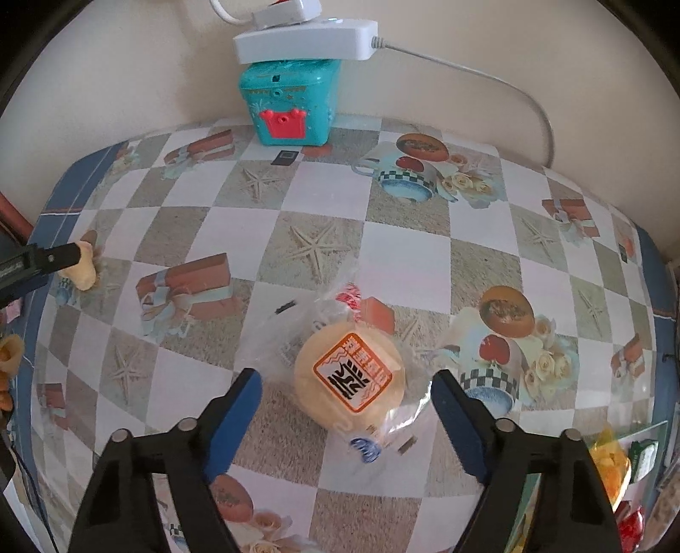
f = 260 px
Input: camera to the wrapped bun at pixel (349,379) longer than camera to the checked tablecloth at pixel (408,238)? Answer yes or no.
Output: No.
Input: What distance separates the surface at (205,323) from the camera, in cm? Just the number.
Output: 16.2
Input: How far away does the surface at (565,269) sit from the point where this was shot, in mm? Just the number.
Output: 179
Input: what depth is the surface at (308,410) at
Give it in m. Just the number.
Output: 0.115
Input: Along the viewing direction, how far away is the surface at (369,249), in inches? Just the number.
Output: 7.1
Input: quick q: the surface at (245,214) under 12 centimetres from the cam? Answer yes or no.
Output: No.
